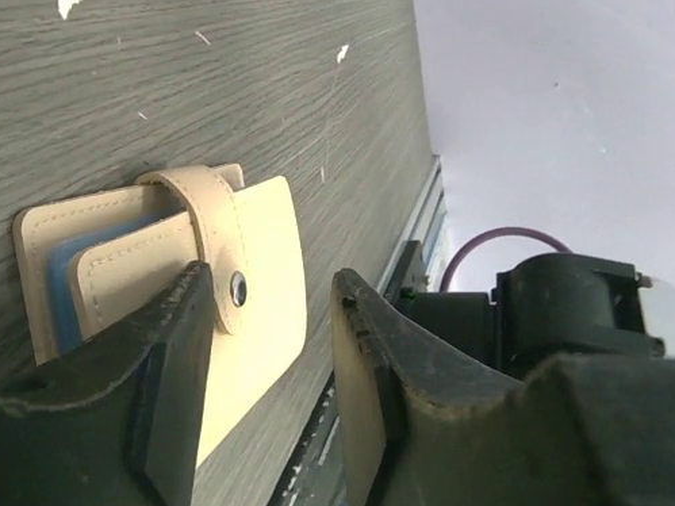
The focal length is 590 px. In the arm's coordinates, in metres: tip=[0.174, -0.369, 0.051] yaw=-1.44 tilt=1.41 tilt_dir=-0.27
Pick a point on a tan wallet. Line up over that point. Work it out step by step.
Tan wallet: at (233, 230)
Spot straight below the gripper: (141, 285)
Offset right in the picture: about 0.007 m
Offset up in the picture: about 0.015 m
Picture right, in the arm's axes = (cos(yaw), sin(yaw)) = (cos(-1.44), sin(-1.44)) = (0.130, -0.991)
Picture up, in the arm's axes = (-sin(yaw), cos(yaw)) = (0.991, 0.130)
Move = offset right * picture right + offset up * picture up = 0.007 * (0.130, -0.991) + 0.015 * (0.991, 0.130) = (0.016, -0.005) m
Target = tip + move = (0.174, -0.369) + (0.016, -0.005) = (0.190, -0.374) m
Distance to move = sqrt(0.016^2 + (-0.005)^2) = 0.017 m
Lined up before moving (within 0.02 m)? 0.017 < 0.02, so yes
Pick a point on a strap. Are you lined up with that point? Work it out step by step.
Strap: at (196, 184)
Spot straight below the gripper: (141, 285)
Offset right in the picture: about -0.005 m, after correcting for the viewing angle (in raw pixels, the point is right of the landing spot)
Offset up in the picture: about 0.026 m
Picture right, in the arm's axes = (cos(yaw), sin(yaw)) = (cos(-1.44), sin(-1.44)) = (0.130, -0.991)
Picture up, in the arm's axes = (-sin(yaw), cos(yaw)) = (0.991, 0.130)
Move = offset right * picture right + offset up * picture up = -0.005 * (0.130, -0.991) + 0.026 * (0.991, 0.130) = (0.025, 0.008) m
Target = tip + move = (0.174, -0.369) + (0.025, 0.008) = (0.199, -0.361) m
Distance to move = sqrt(0.025^2 + 0.008^2) = 0.026 m
Lined up (within 0.02 m)? 0.026 >= 0.02, so no
